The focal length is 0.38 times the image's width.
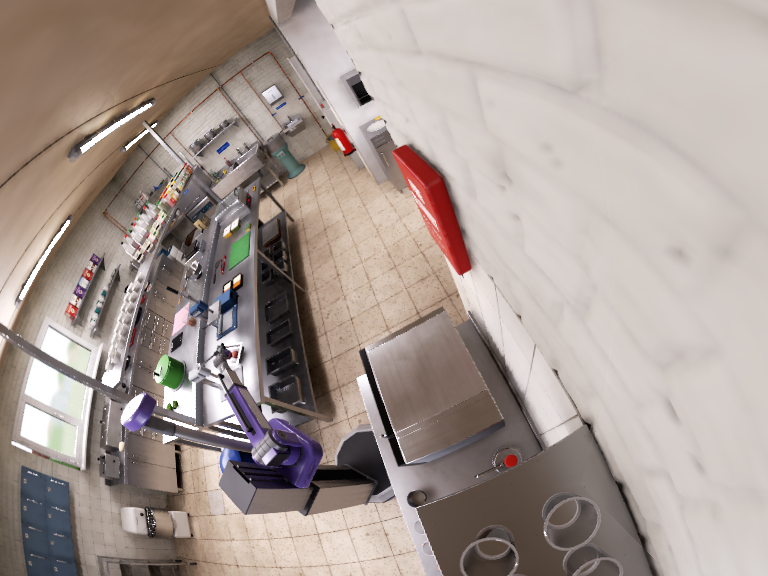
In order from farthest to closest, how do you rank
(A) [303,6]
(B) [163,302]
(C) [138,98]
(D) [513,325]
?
(B) [163,302], (A) [303,6], (C) [138,98], (D) [513,325]

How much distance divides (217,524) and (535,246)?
12.324ft

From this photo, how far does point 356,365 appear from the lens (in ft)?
8.214

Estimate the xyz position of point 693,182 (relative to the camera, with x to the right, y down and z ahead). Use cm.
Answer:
(12.9, -4.4, 6.5)

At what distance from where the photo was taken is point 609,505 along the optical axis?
24.6 cm

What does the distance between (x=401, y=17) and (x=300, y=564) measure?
3.109m

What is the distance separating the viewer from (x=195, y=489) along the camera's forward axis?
7.888 ft

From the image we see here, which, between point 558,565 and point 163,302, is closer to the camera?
point 558,565

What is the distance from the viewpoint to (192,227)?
18.215ft

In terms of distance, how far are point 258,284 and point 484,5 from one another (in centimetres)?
360.6

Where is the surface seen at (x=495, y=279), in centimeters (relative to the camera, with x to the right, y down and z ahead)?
(21.6, -1.6, 53.5)

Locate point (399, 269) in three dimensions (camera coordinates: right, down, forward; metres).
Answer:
(0.154, -0.183, 2.874)

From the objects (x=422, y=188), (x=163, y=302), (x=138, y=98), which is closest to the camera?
(x=422, y=188)

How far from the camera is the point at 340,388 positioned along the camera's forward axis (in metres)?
2.444

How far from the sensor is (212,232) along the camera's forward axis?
10.897 feet

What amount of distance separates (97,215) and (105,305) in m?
1.851

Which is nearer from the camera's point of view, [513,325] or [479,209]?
[479,209]

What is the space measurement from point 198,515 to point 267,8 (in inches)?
213.10

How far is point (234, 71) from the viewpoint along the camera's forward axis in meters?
3.652

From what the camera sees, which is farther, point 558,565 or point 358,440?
point 358,440

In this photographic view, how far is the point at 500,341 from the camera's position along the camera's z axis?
0.853 metres

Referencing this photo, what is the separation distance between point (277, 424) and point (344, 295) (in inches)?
72.57

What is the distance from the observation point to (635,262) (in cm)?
13.1
